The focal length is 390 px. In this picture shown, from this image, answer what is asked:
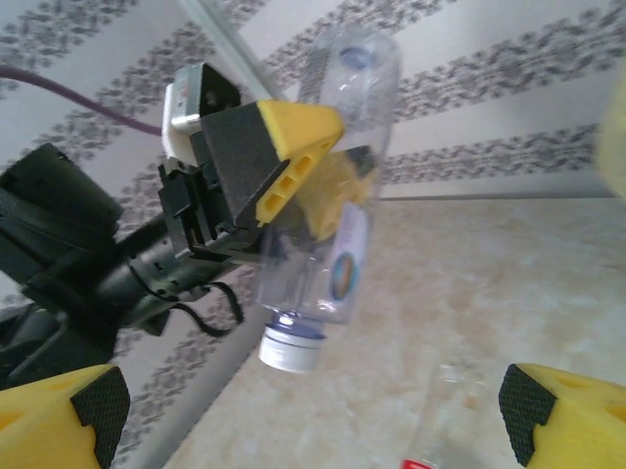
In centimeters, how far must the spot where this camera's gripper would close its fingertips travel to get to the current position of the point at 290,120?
12.3

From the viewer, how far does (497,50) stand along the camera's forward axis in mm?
458

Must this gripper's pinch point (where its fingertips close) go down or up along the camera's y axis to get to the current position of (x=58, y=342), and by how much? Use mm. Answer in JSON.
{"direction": "down", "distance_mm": 25}

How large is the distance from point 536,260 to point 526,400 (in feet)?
1.567

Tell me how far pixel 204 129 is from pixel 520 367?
6.55 inches

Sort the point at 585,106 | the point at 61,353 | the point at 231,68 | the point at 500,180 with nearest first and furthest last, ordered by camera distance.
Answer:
the point at 61,353, the point at 585,106, the point at 500,180, the point at 231,68

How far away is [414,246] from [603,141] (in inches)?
18.11

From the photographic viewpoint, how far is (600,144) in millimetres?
223

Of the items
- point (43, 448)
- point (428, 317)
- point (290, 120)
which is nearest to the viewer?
point (43, 448)

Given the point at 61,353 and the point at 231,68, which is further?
the point at 231,68

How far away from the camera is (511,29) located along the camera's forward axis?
43.1cm

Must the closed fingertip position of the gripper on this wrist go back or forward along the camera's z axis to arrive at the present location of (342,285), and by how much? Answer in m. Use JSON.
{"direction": "forward", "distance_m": 0.112}

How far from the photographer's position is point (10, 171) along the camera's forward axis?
20.4cm

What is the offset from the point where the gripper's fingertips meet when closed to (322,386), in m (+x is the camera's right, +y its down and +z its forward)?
(0.013, 0.185, 0.479)

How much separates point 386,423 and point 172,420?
0.458 m

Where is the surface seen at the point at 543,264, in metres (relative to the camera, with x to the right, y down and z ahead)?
(0.294, 0.033, 0.487)

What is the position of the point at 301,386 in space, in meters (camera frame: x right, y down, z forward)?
(-0.018, 0.231, 0.600)

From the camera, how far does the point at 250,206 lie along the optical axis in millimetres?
176

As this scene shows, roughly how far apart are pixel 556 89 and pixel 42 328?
0.554 meters

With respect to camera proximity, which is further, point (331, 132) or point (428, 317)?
point (428, 317)

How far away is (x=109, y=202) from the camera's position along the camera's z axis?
24.0 cm

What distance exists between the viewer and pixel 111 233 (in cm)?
23.5

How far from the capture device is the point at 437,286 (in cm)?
57.2

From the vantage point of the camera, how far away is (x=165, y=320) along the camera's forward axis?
0.946ft

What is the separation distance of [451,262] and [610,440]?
550 millimetres

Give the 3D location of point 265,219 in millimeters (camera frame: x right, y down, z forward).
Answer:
(-23, -9, 188)

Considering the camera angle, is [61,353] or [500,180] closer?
[61,353]
